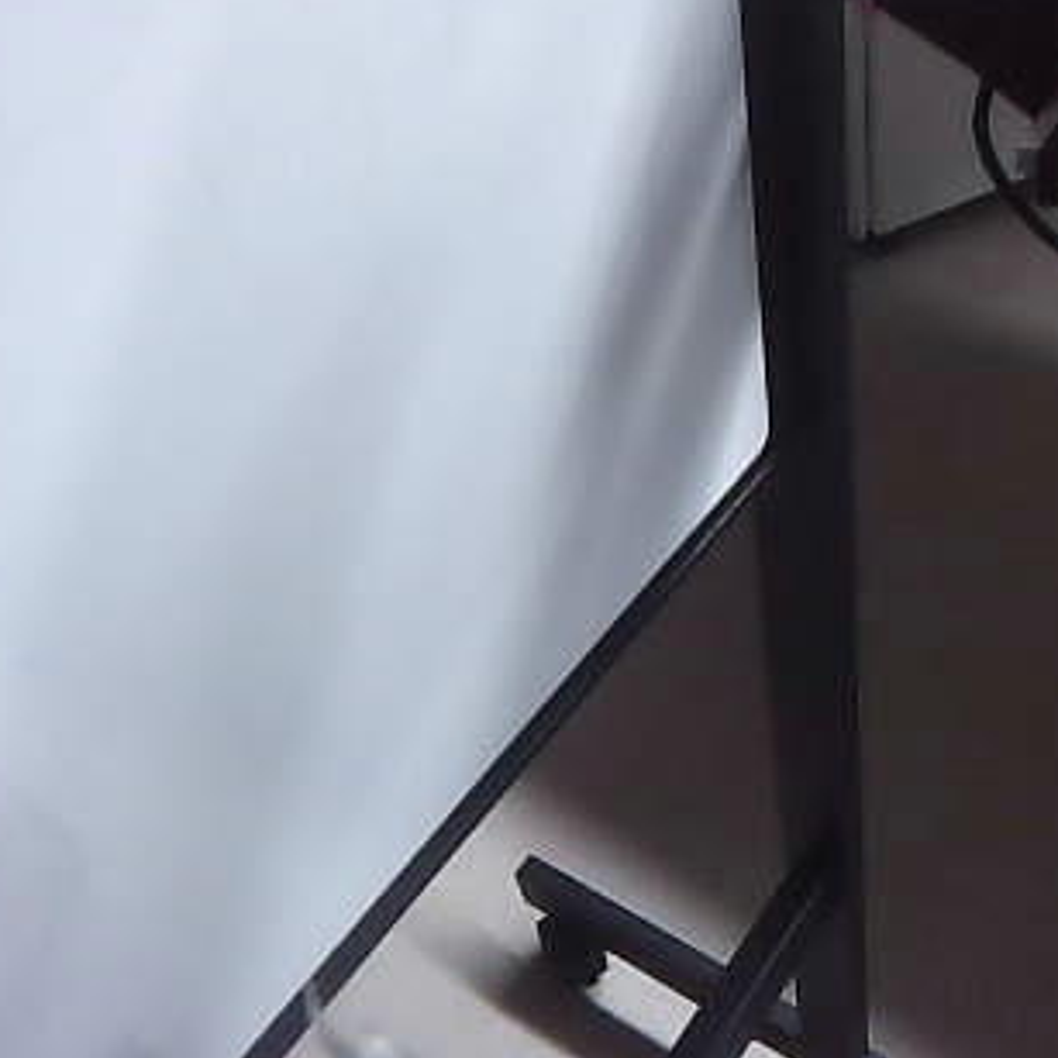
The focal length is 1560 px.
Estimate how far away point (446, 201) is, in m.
0.40
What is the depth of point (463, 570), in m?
0.47
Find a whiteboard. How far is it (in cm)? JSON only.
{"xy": [112, 284], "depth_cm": 32.1}
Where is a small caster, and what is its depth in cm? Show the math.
Location: (577, 959)
Endpoints: (539, 923), (597, 981)
Apparent size = √((597 − 539)² + (981 − 923)²) = 82 px
Actual size ≈ 6.2 cm
Distance from the camera = focal length × actual size ÷ apparent size = 1560 × 6.2 ÷ 82 = 118.0 cm
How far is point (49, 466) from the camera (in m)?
0.32
